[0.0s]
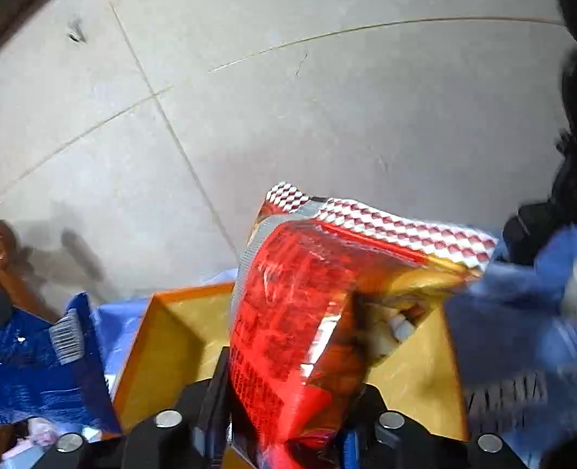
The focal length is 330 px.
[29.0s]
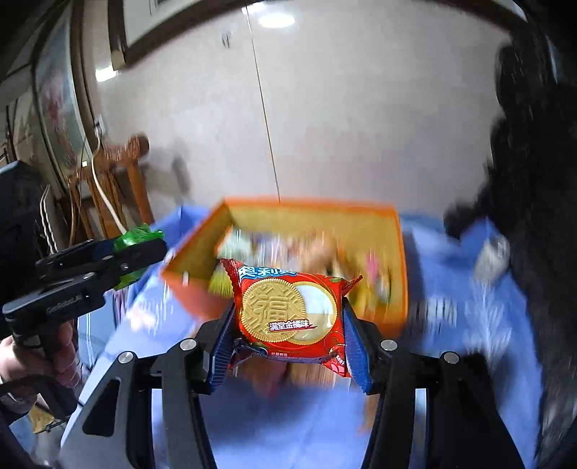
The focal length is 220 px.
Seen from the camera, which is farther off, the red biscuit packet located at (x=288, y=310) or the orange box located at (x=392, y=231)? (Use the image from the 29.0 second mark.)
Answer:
The orange box is the more distant one.
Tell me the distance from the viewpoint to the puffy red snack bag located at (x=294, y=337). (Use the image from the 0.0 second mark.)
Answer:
About 7.5 cm.
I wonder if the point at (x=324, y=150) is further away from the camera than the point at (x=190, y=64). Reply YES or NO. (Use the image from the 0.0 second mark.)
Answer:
YES
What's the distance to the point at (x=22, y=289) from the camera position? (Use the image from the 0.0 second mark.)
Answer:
Close to 41.6 cm.
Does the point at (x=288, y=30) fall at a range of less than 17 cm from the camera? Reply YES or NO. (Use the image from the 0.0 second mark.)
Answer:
NO
